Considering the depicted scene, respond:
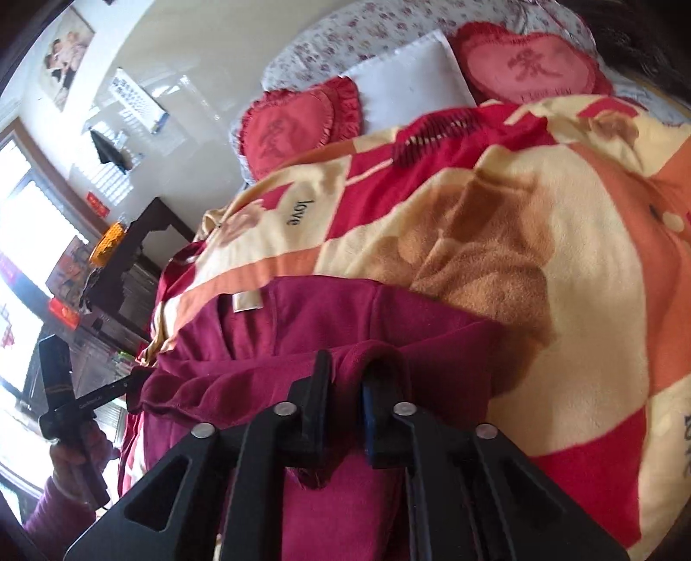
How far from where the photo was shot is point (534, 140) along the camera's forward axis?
18.9cm

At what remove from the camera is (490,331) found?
0.402 ft

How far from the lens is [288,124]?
58.3 centimetres

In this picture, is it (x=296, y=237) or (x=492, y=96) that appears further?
(x=492, y=96)

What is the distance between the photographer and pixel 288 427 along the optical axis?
0.238 ft

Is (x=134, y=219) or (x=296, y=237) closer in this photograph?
(x=296, y=237)

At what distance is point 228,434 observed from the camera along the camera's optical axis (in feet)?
0.23

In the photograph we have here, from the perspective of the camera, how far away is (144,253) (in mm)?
1842

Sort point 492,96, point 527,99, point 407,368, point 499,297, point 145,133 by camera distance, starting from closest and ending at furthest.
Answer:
point 407,368 < point 499,297 < point 527,99 < point 492,96 < point 145,133

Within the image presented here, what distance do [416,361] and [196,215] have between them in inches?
71.25

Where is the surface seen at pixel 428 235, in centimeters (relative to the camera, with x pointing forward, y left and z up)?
(18.1, -5.8, 3.9)

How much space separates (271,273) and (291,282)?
6.2 cm

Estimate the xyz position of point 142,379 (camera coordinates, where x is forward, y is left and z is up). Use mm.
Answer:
(241, 250, -110)

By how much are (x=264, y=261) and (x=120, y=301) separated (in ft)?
4.57

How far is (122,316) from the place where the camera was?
41.47 inches

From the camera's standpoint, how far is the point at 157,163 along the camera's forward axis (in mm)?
1167

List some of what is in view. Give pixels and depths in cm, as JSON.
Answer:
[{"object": "maroon garment", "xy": [311, 314], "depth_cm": 20.7}, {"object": "white pillow", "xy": [410, 82], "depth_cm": 45.4}, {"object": "dark side table", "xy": [138, 239], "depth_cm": 123.0}]

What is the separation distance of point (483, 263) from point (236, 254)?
1.018 feet
